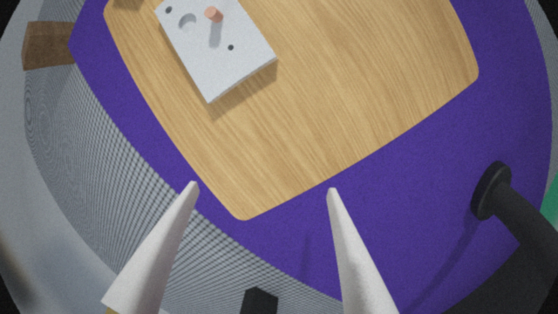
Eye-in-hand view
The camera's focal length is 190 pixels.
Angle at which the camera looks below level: 68°
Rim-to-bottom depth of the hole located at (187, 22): 0.5 cm
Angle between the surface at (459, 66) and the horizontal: 0°
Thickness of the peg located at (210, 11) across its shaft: 1.0 cm
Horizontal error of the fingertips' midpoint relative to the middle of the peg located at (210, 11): 12.2 cm
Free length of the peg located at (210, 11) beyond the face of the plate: 1.4 cm
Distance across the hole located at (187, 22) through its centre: 1.8 cm
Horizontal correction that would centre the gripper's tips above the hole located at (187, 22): 13.5 cm
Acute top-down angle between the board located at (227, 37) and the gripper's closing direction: 57°
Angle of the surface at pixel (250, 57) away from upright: 90°
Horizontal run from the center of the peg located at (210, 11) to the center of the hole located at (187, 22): 2.8 cm
